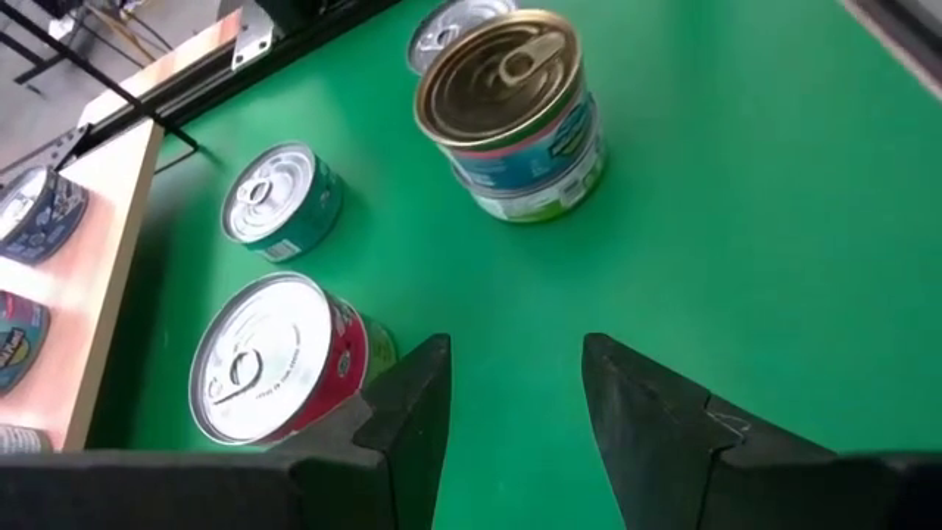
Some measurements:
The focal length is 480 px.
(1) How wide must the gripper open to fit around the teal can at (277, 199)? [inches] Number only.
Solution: 3.1
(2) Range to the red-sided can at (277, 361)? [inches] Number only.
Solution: 8.9
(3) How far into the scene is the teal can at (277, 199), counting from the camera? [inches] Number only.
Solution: 13.1
